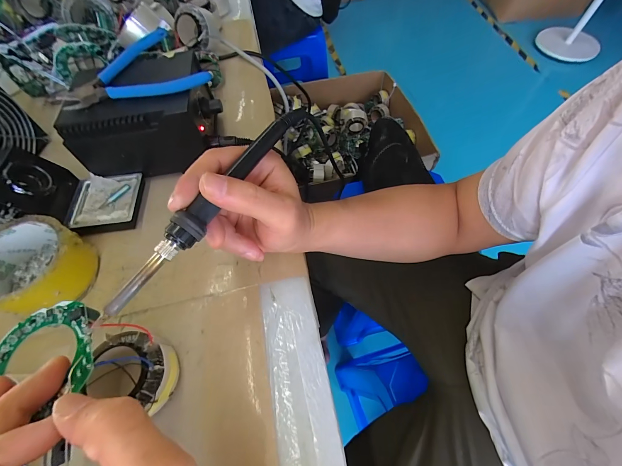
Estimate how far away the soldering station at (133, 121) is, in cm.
33.6
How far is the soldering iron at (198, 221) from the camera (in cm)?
19.4
